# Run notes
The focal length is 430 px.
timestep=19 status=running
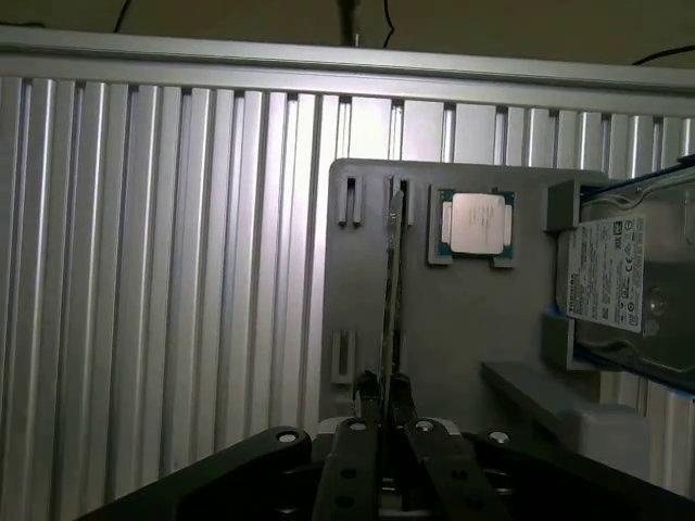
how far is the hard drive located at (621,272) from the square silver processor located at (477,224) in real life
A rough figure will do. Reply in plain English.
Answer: A straight line from the square silver processor located at (477,224) to the hard drive located at (621,272) would be 9 centimetres long.
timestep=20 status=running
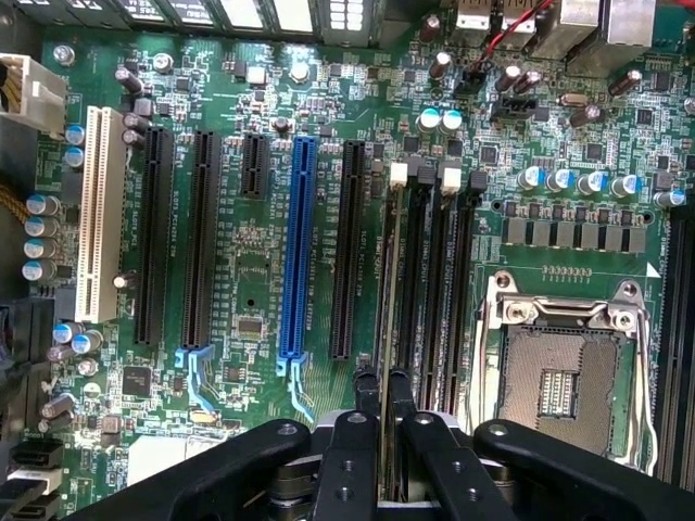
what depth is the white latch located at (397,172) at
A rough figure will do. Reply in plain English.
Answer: From the look of it, the white latch located at (397,172) is 17 centimetres from the camera.
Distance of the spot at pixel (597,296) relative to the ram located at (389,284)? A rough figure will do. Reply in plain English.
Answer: Between the ram located at (389,284) and the spot at pixel (597,296), the distance is 9 centimetres.
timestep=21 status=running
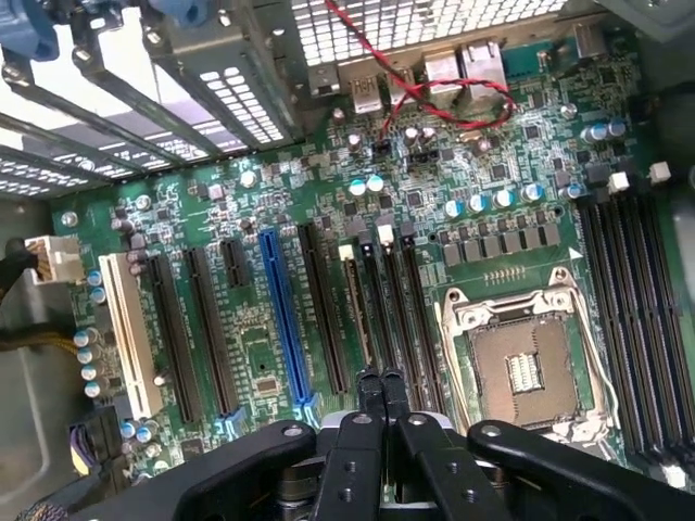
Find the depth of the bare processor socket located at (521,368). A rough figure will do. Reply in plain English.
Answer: Seen from the camera, the bare processor socket located at (521,368) lies at a depth of 22 centimetres.
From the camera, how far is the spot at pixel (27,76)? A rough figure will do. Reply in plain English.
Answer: The spot at pixel (27,76) lies at roughly 12 centimetres from the camera.
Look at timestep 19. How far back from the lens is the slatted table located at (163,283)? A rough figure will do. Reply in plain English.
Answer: The range from the camera to the slatted table located at (163,283) is 31 centimetres.
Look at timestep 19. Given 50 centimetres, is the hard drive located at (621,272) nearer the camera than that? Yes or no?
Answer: Yes.
